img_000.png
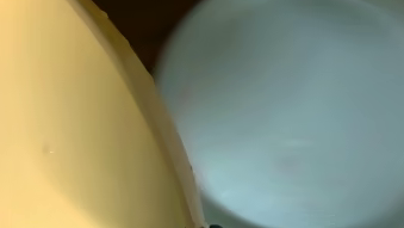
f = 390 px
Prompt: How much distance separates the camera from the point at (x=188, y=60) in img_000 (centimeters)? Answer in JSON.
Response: {"estimate_cm": 26.4}

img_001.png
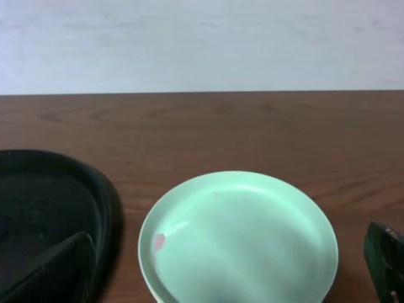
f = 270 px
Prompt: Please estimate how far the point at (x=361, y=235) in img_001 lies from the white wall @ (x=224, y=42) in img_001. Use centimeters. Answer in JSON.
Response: {"estimate_cm": 43.1}

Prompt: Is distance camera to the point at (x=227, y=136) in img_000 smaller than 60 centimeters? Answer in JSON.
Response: {"estimate": true}

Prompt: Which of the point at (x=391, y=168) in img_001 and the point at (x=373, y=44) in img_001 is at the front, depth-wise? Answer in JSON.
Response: {"estimate": "point at (x=391, y=168) in img_001"}

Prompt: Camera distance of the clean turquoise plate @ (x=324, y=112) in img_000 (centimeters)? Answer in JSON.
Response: {"estimate_cm": 24.9}

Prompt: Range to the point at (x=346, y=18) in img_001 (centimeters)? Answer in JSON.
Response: {"estimate_cm": 51.3}

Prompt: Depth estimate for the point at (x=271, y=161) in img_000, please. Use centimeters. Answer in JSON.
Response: {"estimate_cm": 25.5}

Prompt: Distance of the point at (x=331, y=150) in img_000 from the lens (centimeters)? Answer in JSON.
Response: {"estimate_cm": 24.9}

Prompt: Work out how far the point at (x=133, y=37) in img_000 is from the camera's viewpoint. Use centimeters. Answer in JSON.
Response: {"estimate_cm": 27.4}

